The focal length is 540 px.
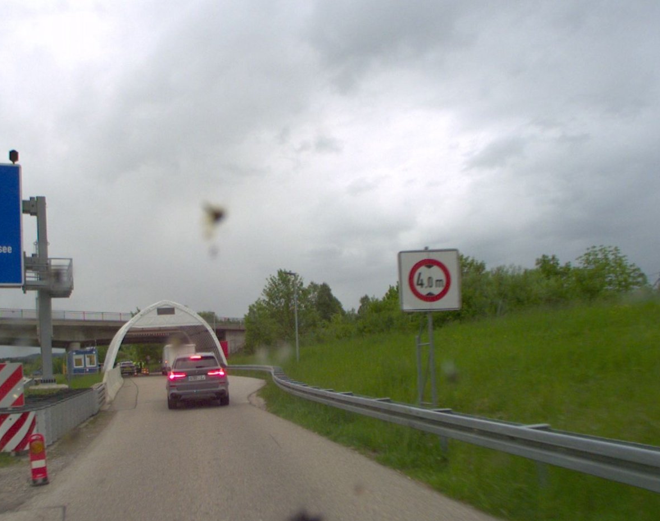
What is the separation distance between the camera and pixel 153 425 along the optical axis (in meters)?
12.7

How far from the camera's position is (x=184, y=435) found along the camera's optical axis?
1065 centimetres

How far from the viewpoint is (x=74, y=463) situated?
26.2ft

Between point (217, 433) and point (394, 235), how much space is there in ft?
16.9

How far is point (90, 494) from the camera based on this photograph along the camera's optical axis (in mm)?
5733

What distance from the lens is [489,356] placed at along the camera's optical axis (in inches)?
528

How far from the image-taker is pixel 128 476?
685 cm

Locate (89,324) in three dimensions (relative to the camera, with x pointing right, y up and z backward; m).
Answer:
(-27.92, -6.85, -59.41)

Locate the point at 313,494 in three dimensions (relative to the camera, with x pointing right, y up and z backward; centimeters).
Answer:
(-17, -252, -578)

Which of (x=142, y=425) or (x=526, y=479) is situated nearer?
(x=526, y=479)

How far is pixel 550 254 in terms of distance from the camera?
45917 millimetres

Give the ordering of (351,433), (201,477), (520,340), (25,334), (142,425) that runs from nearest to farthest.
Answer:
(201,477), (351,433), (142,425), (520,340), (25,334)

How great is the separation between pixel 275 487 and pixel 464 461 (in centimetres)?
210

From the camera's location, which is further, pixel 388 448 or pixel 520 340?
pixel 520 340

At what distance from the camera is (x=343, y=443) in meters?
9.16

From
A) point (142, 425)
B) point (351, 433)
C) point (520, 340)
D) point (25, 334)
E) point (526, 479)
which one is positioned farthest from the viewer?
point (25, 334)

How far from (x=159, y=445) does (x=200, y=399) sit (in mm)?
6254

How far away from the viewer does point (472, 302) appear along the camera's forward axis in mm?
31543

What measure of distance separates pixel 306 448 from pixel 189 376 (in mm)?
7974

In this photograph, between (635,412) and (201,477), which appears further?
(635,412)

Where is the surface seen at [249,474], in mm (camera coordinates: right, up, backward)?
(-1033, -2746, -6806)

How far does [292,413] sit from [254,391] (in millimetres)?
9942

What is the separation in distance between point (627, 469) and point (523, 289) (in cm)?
2404
